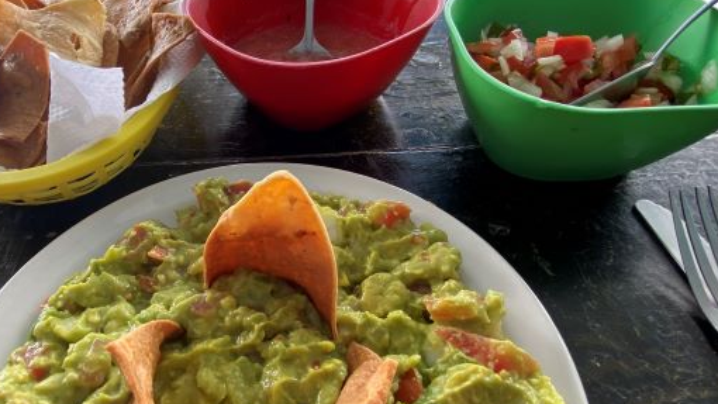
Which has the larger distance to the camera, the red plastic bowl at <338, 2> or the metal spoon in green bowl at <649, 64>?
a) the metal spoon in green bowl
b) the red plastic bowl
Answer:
b)
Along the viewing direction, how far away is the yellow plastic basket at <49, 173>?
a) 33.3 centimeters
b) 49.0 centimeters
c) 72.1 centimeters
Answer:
a)
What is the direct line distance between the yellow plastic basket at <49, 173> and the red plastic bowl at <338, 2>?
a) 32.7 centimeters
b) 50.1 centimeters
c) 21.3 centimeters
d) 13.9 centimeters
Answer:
c)
